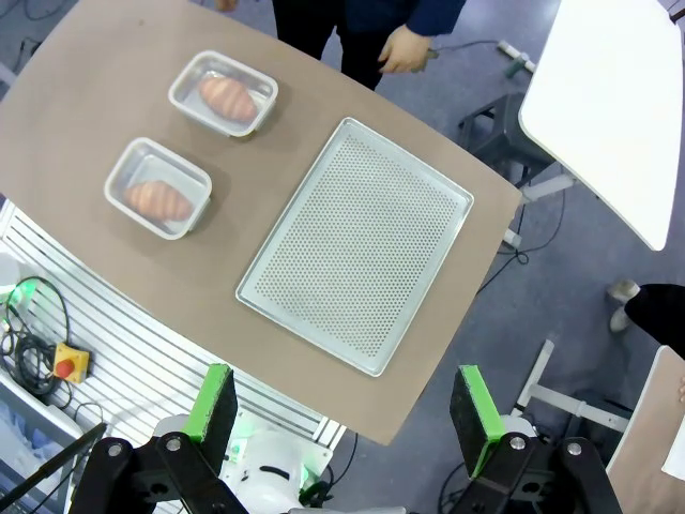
Operator: In physical terms, which is narrower: the golden ridged croissant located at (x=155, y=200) or the perforated metal tray located at (x=344, y=270)?
Robot: the golden ridged croissant
Operator: Say whether the bread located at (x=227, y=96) appears up or down from the golden ridged croissant in the image.
Robot: up
Operator: Determine whether the golden ridged croissant must move left or right to become horizontally centred in the image.
Robot: right
Operator: For the perforated metal tray located at (x=344, y=270), the stationary target, which direction must the golden ridged croissant be moved horizontally in the image?
Robot: right
Operator: Moving the bread toward the perforated metal tray located at (x=344, y=270): up or down, as seen in the picture?
Robot: down
Operator: What horizontal direction, left or right, takes the perforated metal tray located at (x=344, y=270) to the bread in this picture?
Robot: left
